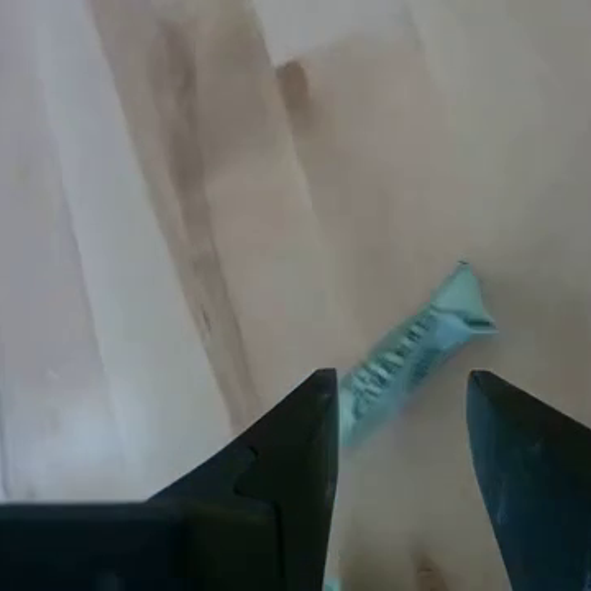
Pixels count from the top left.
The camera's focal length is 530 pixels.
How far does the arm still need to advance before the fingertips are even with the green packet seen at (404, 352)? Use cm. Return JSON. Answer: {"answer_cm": 2.6}
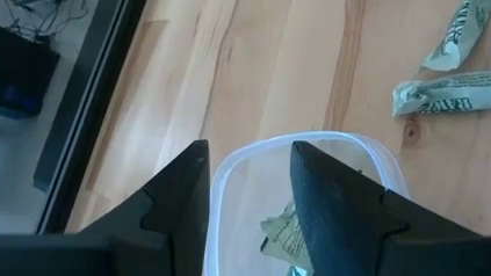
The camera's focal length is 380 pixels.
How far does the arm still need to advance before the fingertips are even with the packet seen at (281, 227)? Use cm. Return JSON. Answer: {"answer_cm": 3.8}
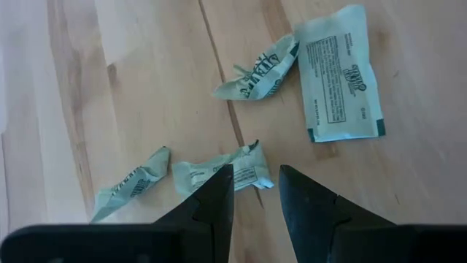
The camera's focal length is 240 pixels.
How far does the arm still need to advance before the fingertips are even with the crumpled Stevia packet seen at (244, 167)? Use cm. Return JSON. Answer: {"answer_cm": 0.6}
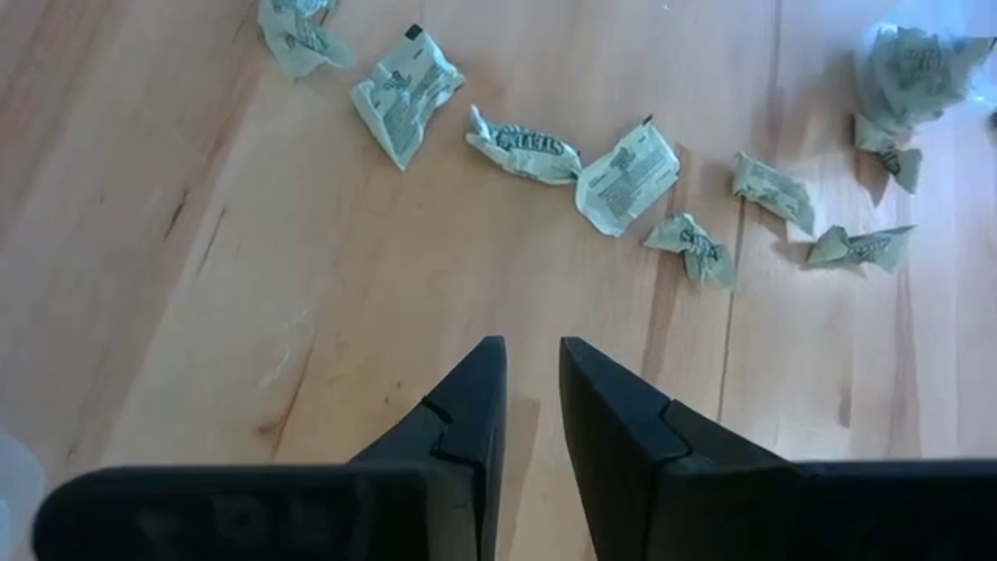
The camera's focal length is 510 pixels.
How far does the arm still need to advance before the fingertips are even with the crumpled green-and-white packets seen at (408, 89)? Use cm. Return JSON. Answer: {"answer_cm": 11.1}
